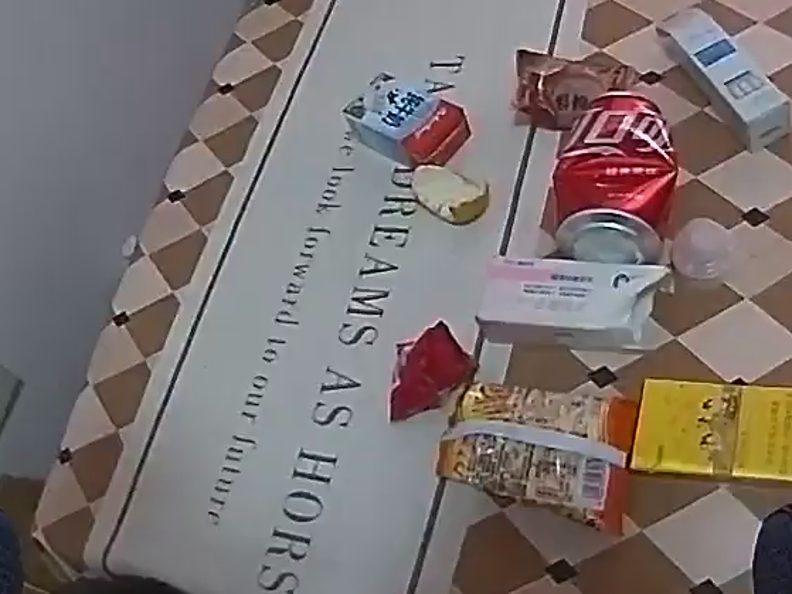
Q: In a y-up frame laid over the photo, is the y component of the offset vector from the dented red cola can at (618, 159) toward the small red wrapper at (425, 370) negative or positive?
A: negative
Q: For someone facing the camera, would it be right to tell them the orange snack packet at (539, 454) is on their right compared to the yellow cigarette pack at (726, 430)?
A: yes
